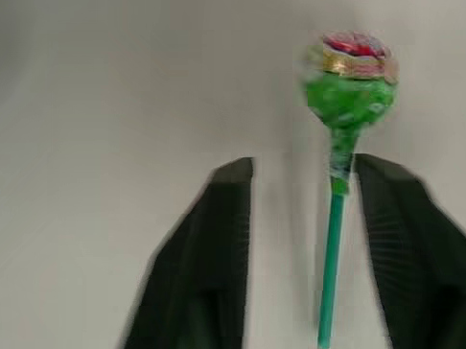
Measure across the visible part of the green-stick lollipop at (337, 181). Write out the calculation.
Real span: about 9.5 cm
Endpoints: (318, 348), (356, 32)
Span in the image = sqrt((356 - 318)^2 + (348 - 32)^2) = 318 px
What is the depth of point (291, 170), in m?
0.118
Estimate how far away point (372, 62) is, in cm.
9.3
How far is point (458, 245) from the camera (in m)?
0.067
